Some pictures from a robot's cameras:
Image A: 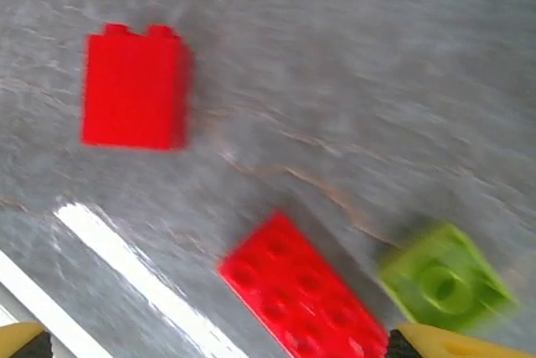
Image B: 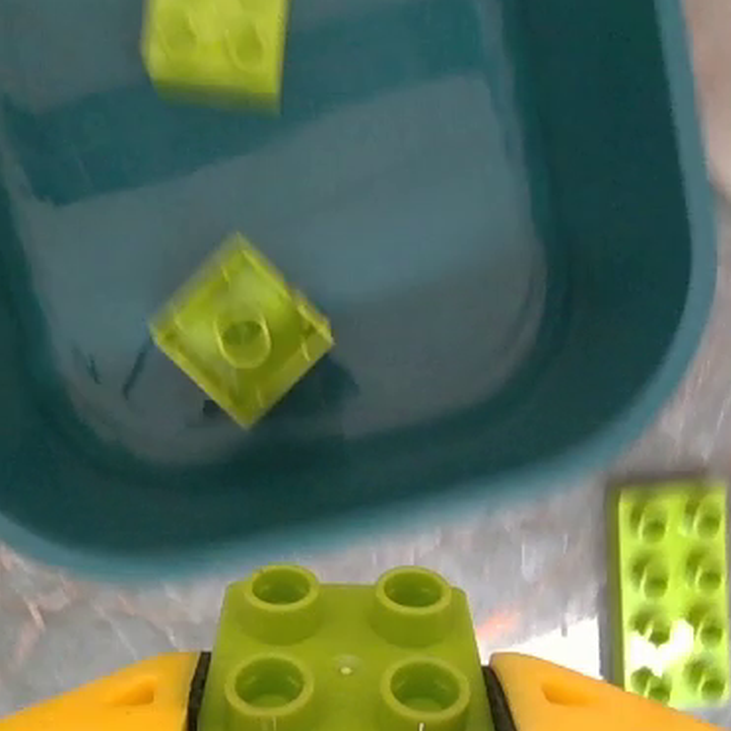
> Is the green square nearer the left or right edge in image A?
Right
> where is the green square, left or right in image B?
Left
